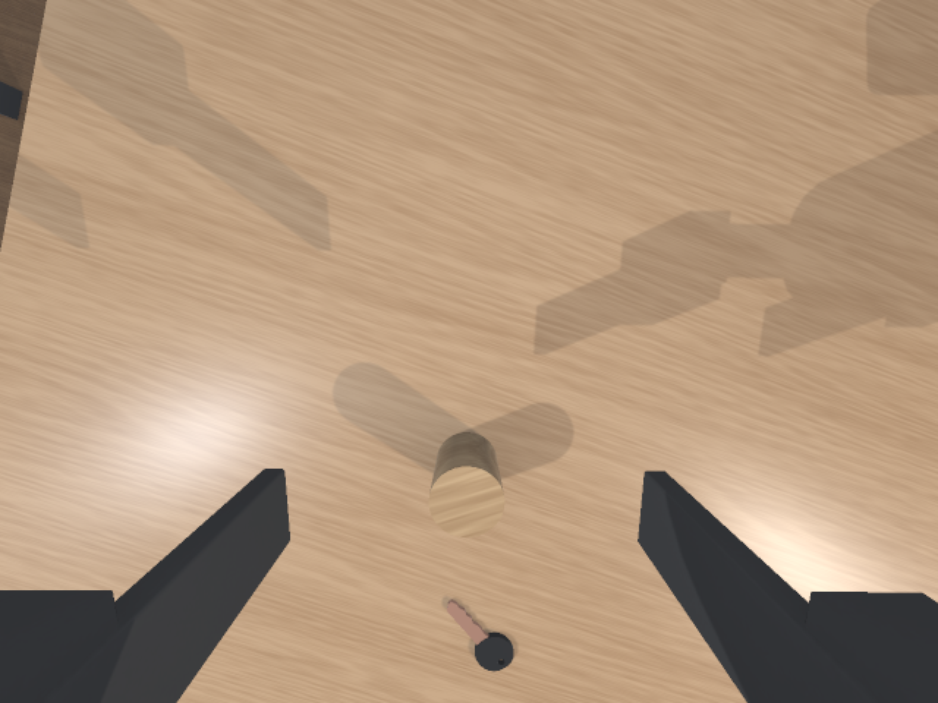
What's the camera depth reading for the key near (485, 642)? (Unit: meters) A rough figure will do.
0.21
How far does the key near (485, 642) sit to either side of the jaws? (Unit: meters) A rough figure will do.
right: 0.01
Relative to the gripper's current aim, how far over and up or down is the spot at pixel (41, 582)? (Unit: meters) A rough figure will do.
left: 0.24, then down: 0.10
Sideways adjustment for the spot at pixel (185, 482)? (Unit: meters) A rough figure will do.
left: 0.15
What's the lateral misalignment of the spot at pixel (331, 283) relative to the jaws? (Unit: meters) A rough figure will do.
left: 0.07
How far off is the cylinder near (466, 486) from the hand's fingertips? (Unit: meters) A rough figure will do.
0.06
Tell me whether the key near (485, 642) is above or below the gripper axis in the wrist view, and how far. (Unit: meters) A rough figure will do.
down: 0.14
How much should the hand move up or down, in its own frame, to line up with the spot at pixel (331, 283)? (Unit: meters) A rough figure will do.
up: 0.06
